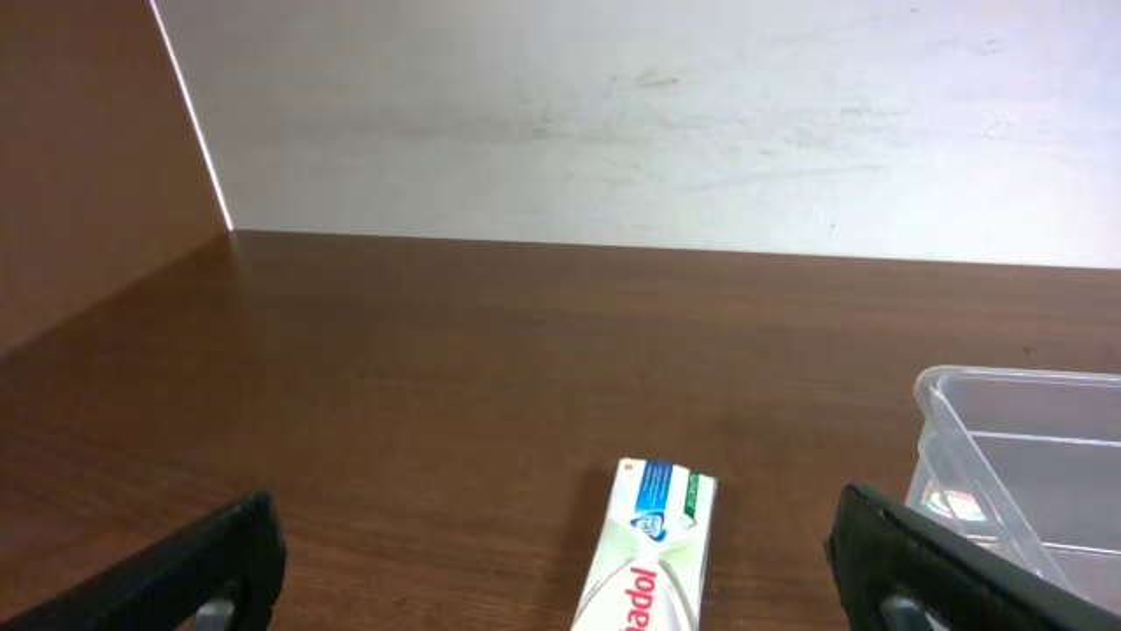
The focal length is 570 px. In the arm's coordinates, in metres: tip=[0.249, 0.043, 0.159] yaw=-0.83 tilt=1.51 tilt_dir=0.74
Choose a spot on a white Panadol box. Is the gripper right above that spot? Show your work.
White Panadol box: pixel (643, 584)
Where the gripper would land: below the picture
Error right in the picture ≈ 0.031 m
Error up in the picture ≈ 0.088 m
Picture right, in the arm's axes = (cos(yaw), sin(yaw)) = (cos(-0.83), sin(-0.83)) = (0.675, -0.738)
Picture up, in the arm's axes = (-sin(yaw), cos(yaw)) = (0.738, 0.675)
Move = error right × picture right + error up × picture up = 0.031 × (0.675, -0.738) + 0.088 × (0.738, 0.675) = (0.086, 0.037) m
New position = tip + move = (0.249, 0.043) + (0.086, 0.037) = (0.335, 0.080) m
Distance to move = √(0.086² + 0.037²) = 0.094 m
Lined up (within 0.02 m)? 0.094 ≥ 0.02, so no
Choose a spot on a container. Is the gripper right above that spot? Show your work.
Container: pixel (1018, 472)
Where the gripper would land: below the picture
Error right in the picture ≈ 0.213 m
Error up in the picture ≈ 0.129 m
Picture right, in the arm's axes = (cos(yaw), sin(yaw)) = (cos(-0.83), sin(-0.83)) = (0.675, -0.738)
Picture up, in the arm's axes = (-sin(yaw), cos(yaw)) = (0.738, 0.675)
Move = error right × picture right + error up × picture up = 0.213 × (0.675, -0.738) + 0.129 × (0.738, 0.675) = (0.239, -0.070) m
New position = tip + move = (0.249, 0.043) + (0.239, -0.070) = (0.488, -0.027) m
Distance to move = √(0.239² + (-0.070)²) = 0.249 m
Lined up (within 0.02 m)? 0.249 ≥ 0.02, so no
